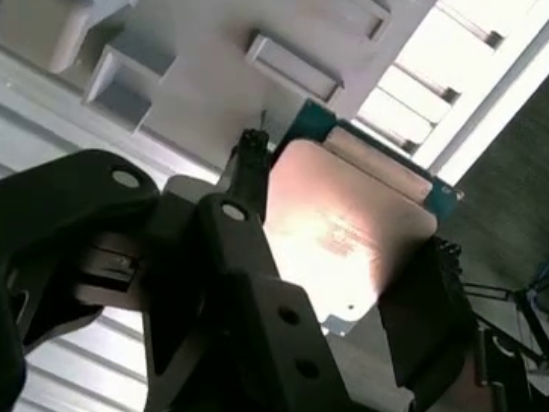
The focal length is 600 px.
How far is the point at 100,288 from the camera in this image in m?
0.103

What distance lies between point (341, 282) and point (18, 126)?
0.310 metres

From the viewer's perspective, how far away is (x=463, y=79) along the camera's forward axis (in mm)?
366

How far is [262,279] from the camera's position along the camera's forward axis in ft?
0.296

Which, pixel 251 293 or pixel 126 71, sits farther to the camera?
pixel 126 71

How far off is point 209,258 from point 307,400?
0.108ft

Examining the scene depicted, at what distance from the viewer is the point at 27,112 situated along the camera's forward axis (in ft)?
1.277

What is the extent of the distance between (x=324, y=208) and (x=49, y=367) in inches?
16.49

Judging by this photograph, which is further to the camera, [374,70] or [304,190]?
[374,70]

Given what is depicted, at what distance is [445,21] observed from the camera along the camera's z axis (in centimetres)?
35.1

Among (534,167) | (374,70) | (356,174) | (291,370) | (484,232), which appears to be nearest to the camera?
(291,370)

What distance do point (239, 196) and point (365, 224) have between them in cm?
3.7

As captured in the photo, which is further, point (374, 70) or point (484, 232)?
point (484, 232)

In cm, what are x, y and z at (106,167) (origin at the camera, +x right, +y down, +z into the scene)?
(-2.9, -0.7, 10.7)

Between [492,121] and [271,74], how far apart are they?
0.464 ft

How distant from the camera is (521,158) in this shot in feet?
4.228

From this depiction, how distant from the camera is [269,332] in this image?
7.9cm

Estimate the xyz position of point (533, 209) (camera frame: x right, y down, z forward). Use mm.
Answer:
(586, 9, 1344)

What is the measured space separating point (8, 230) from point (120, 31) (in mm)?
297

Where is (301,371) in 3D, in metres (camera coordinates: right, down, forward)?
(0.004, 0.022, 0.078)

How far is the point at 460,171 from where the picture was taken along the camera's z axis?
39.3 cm

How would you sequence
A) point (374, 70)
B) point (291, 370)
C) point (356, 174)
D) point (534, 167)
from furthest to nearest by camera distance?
point (534, 167) → point (374, 70) → point (356, 174) → point (291, 370)

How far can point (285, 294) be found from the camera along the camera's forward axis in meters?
0.089
